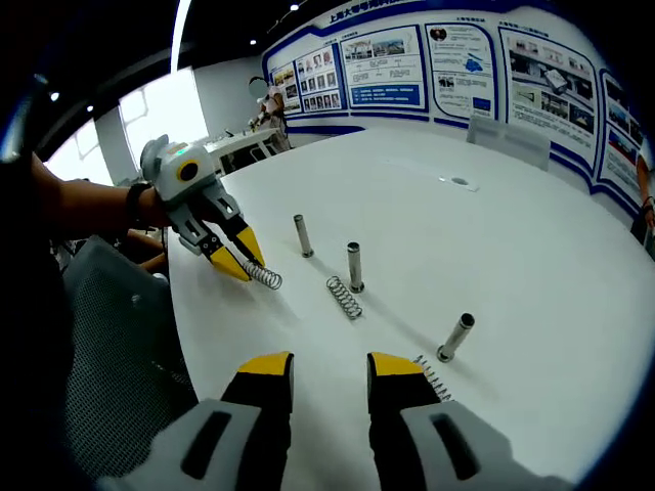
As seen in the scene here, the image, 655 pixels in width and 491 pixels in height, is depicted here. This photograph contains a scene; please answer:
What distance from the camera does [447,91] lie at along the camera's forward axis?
4.644 ft

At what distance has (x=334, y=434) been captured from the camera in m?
0.120

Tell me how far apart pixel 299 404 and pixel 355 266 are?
0.137 meters

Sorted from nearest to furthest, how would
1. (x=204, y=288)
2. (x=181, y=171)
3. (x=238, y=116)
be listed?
(x=181, y=171), (x=204, y=288), (x=238, y=116)

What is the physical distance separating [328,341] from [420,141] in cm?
87.2

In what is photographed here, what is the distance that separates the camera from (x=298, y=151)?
2.559ft

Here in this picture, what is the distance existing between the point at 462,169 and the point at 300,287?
0.536 m

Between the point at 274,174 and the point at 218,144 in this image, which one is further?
the point at 218,144

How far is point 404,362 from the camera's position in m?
0.081

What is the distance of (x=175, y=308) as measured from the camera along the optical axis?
0.238m

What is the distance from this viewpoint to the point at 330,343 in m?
0.185

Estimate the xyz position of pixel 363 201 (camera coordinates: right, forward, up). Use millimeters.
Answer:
(59, 383, 94)

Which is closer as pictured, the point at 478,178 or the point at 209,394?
the point at 209,394

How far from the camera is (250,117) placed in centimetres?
365.0

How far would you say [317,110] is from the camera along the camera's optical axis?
2980 mm

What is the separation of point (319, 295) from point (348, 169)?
1.317ft

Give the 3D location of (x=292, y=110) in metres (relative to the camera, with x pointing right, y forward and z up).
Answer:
(-0.756, 3.460, 2.729)
